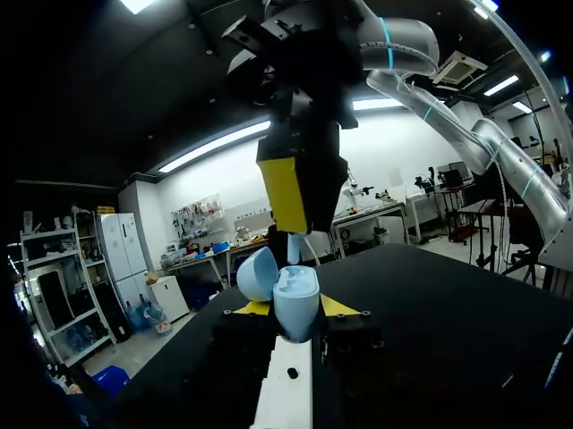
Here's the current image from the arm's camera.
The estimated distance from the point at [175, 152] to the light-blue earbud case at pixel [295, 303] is 371.0 cm.
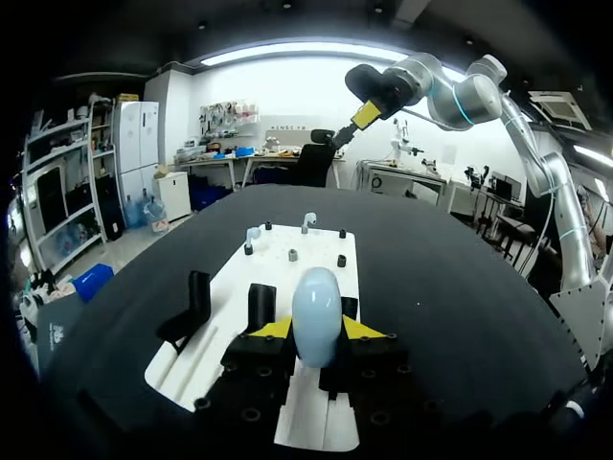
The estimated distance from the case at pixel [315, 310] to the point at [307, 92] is 332.2 cm.
